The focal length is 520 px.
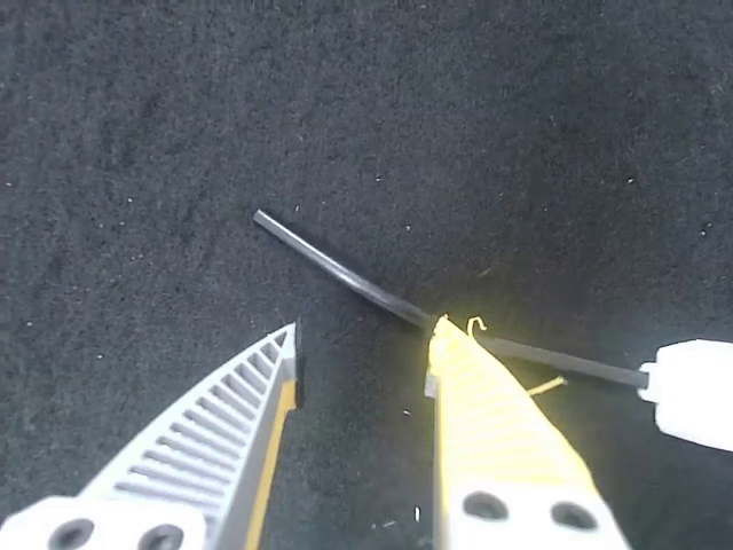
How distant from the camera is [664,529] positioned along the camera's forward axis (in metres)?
0.171

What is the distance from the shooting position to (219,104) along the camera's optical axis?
160 millimetres

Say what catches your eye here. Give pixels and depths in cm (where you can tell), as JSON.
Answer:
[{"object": "cable", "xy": [345, 269]}, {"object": "lone socket", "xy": [693, 389], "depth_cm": 15.8}]

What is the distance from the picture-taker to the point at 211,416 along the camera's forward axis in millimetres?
95

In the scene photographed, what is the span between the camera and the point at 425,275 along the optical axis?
0.166 metres

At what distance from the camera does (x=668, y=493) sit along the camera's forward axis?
0.172 meters

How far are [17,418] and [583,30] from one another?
21.5 centimetres

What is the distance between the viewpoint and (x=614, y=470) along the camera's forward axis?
0.170 metres

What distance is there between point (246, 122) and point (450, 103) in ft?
0.215

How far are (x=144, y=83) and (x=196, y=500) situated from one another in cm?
12.6

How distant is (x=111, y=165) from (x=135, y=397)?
6.9cm

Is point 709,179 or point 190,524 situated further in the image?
point 709,179

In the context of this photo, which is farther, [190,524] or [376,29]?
[376,29]

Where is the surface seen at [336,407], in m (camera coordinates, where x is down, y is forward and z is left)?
(0.043, 0.161, 0.005)

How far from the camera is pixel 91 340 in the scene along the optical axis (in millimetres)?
153

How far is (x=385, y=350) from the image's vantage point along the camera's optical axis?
0.164 meters

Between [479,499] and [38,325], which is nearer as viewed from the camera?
[479,499]

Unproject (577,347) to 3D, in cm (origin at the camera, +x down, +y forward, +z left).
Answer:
(2.6, 17.1, -7.3)
